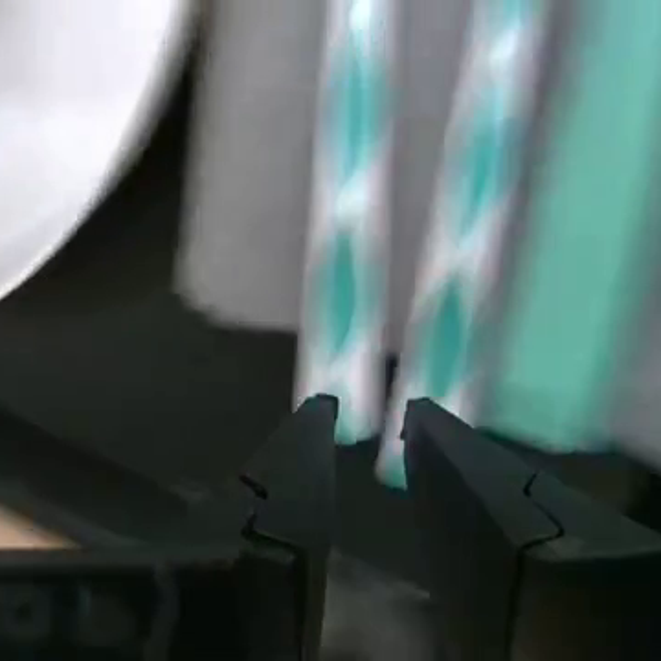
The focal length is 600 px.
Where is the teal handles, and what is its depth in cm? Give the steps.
Position in the image: (355, 349)
Edges: (309, 218), (390, 223)
Size in pixels = sqrt((390 - 309)^2 + (223 - 218)^2) = 81 px
Actual size ≈ 1.7 cm
Distance from the camera = focal length * actual size / size in pixels = 600 * 1.7 / 81 = 12.6 cm
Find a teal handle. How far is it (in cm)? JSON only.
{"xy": [351, 408], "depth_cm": 12.7}
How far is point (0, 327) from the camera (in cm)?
18.4
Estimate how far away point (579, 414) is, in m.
0.108
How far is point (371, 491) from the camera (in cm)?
14.1
